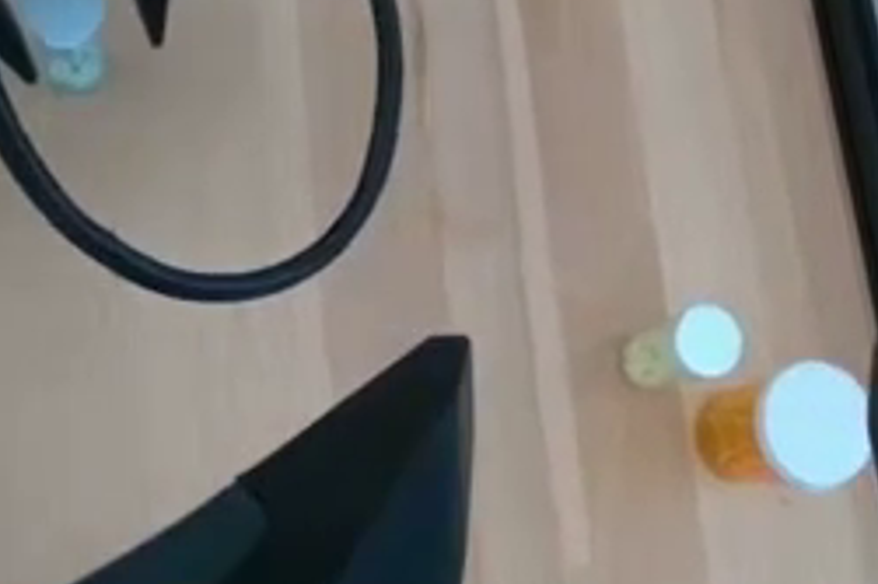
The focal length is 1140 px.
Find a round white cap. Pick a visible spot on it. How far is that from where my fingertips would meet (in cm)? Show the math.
Where the fingertips would meet: pixel (657, 392), depth ≈ 10.9 cm
Round white cap: pixel (816, 449), depth ≈ 41.0 cm
Ahead = object depth − fingertip depth = 41.0 − 10.9 = 30.1 cm
Right of the fingertips ≈ 8.7 cm
Down from the fingertips ≈ 7.2 cm
Straight-line distance = √(ahead² + right² + down²) = √(30.1² + 8.7² + 7.2²) = 32.1 cm
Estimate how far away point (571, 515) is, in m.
0.445
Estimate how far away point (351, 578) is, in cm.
6.7
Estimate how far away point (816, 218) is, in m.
0.513
